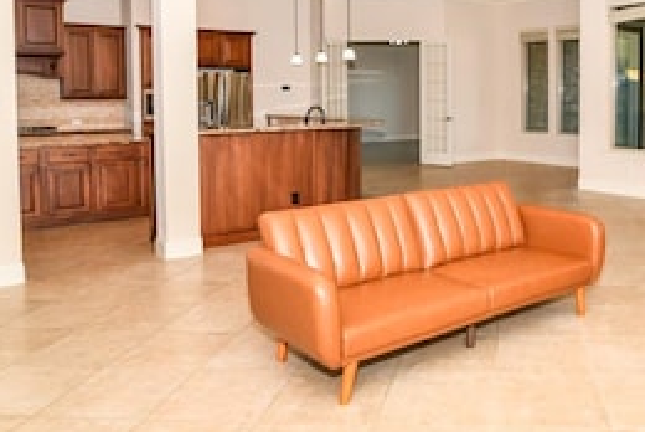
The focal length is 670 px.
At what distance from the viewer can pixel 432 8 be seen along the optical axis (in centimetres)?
1151

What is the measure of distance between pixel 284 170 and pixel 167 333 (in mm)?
2751

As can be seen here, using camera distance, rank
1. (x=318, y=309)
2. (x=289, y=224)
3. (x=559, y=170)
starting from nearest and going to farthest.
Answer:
(x=318, y=309)
(x=289, y=224)
(x=559, y=170)

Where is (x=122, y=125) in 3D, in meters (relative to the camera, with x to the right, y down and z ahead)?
(-2.51, -1.27, 9.66)

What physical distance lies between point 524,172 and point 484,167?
0.97 meters

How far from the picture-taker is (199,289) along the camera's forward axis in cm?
520

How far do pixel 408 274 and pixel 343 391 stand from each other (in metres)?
0.84

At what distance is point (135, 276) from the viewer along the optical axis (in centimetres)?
566

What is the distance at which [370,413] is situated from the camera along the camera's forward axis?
10.2 ft

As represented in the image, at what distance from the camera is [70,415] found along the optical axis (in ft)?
11.2

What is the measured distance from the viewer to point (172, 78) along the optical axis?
5891 millimetres

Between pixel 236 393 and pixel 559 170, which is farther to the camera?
pixel 559 170

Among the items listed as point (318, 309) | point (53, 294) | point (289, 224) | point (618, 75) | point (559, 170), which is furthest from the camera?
point (559, 170)

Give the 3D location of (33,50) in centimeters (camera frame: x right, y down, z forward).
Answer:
(-318, -196, 849)

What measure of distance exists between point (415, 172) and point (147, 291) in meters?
6.69

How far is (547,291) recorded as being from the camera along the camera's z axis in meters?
3.70

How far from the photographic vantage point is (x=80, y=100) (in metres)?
9.29

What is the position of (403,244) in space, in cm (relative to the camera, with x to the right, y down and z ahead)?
(48, 15, 383)

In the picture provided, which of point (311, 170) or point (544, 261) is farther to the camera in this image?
point (311, 170)

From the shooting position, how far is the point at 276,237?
3.60 meters

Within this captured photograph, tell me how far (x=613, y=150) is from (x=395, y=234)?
583cm

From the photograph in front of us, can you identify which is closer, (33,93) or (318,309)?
(318,309)

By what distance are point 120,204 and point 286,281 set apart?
5.32 m
